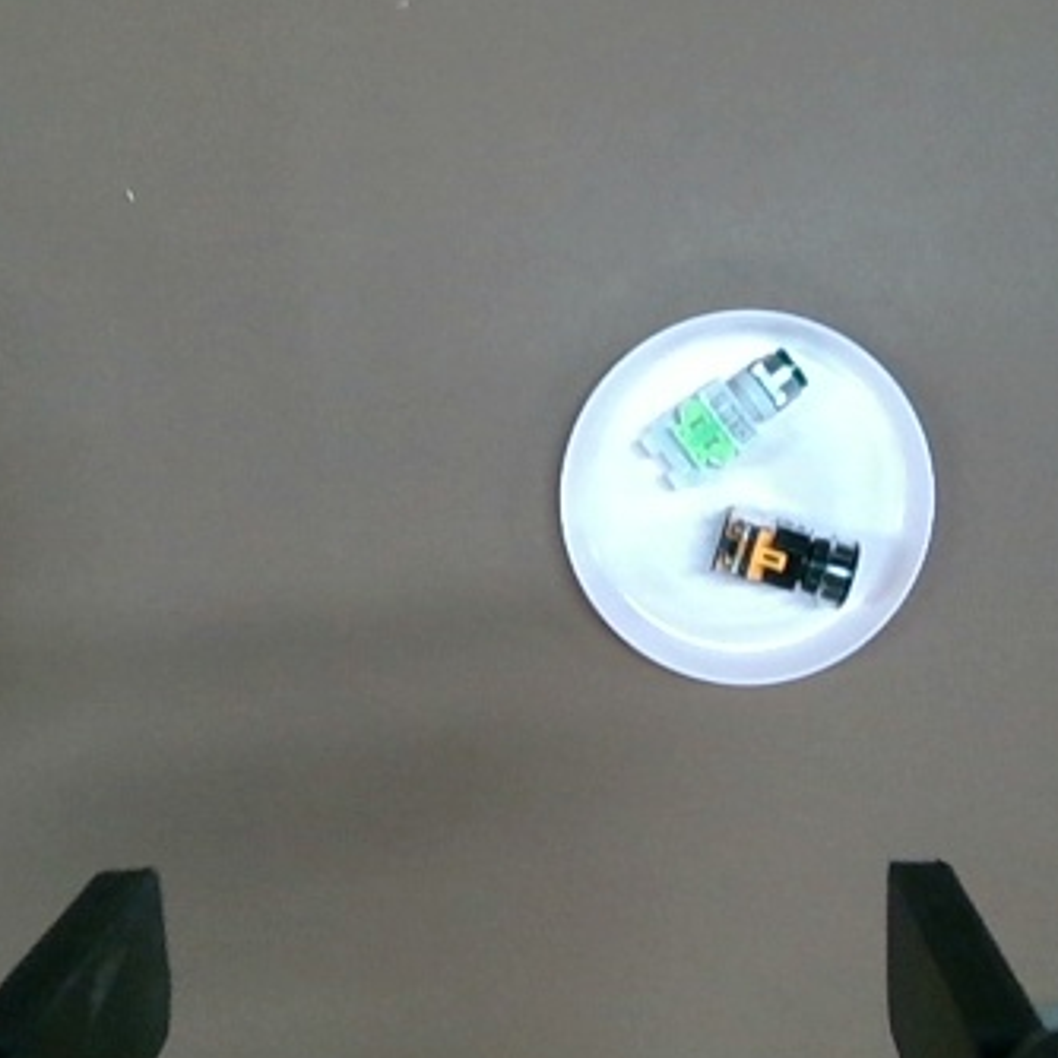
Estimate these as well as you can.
How must the orange switch at (780, 555) translate in the camera frame (left/right, up/down, forward/back) to arrive where the small white plate at (647, 549) is? Answer in mm. Count right and down and forward as positive.
-62, +0, +34

I need to know whether the small white plate at (647, 549) is too wide for fingers that open to 100 mm. Is it? Yes or no?
yes

